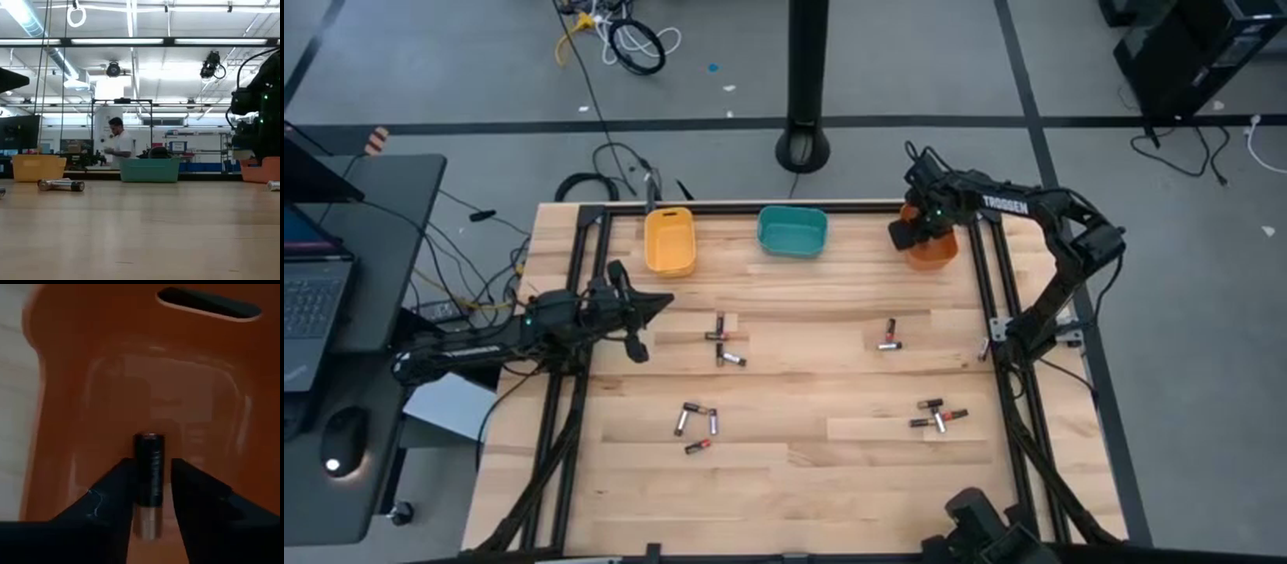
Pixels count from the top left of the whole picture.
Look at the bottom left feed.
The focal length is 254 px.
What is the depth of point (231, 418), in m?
0.12
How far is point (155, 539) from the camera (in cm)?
11.2
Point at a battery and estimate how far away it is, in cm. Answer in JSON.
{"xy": [148, 470], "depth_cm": 10.8}
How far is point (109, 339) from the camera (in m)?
0.12
